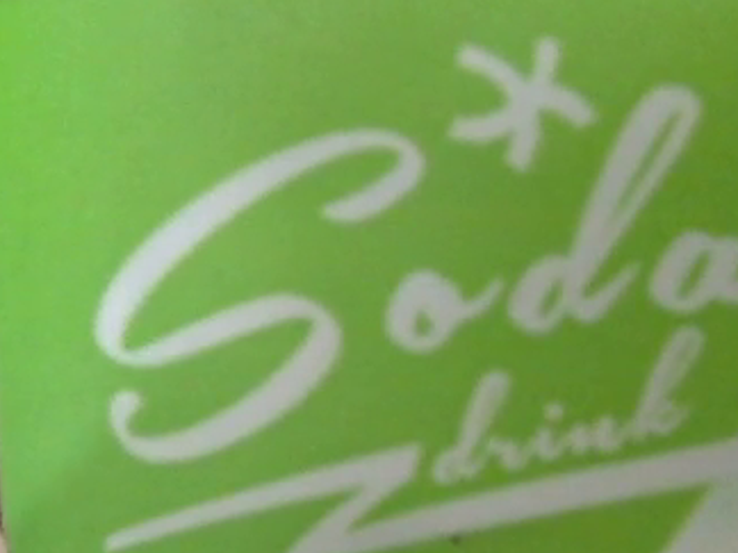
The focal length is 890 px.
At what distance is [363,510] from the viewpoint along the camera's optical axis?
36 mm

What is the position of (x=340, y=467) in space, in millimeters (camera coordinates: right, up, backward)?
(-1, -8, -36)

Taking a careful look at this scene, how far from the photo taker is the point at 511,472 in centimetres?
3.6

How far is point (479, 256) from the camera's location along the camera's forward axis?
0.035m

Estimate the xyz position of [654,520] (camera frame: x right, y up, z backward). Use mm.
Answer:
(12, -10, -35)

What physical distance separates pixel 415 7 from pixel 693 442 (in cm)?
2.1

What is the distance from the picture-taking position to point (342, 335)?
0.036 m

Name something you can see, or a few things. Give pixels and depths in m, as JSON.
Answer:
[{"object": "green-label bottle", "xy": [440, 378], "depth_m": 0.036}]

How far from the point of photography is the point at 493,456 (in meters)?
0.036

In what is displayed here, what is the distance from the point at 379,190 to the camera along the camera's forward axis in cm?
3.6

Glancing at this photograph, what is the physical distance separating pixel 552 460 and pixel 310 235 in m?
0.013

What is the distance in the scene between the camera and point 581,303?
3.5 centimetres

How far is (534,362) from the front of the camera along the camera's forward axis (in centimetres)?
3.5
